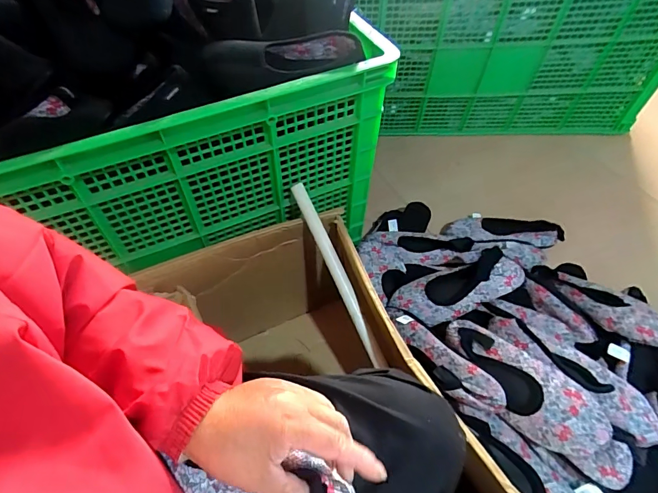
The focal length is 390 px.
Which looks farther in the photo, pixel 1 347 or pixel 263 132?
pixel 263 132

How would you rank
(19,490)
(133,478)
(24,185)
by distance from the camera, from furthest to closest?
(24,185) > (133,478) > (19,490)

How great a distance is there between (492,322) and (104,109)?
732mm

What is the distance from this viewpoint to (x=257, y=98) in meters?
0.539

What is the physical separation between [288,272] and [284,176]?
0.214m

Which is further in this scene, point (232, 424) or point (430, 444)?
point (430, 444)

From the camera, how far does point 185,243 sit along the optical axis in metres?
0.690

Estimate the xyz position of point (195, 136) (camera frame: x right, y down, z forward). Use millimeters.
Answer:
(-194, -159, 543)

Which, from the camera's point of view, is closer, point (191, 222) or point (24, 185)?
point (24, 185)

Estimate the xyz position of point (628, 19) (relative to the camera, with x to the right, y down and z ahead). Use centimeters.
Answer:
(73.5, -56.7, 108.3)

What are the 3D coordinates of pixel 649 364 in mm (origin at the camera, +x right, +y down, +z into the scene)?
(561, 210, 767)

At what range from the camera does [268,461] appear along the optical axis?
0.908 ft

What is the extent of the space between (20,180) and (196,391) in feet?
1.371

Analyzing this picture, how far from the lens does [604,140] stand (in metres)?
1.315

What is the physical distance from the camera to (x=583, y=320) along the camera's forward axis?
2.538 ft

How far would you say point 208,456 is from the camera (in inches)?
10.76

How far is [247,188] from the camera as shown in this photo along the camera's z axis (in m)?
0.671

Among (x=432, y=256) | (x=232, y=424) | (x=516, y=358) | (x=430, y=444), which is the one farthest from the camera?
(x=432, y=256)

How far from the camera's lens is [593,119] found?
4.278ft

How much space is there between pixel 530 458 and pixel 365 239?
50.0 centimetres

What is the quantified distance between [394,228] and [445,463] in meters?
0.646

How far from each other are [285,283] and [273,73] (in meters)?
0.423

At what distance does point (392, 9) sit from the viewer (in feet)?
3.376
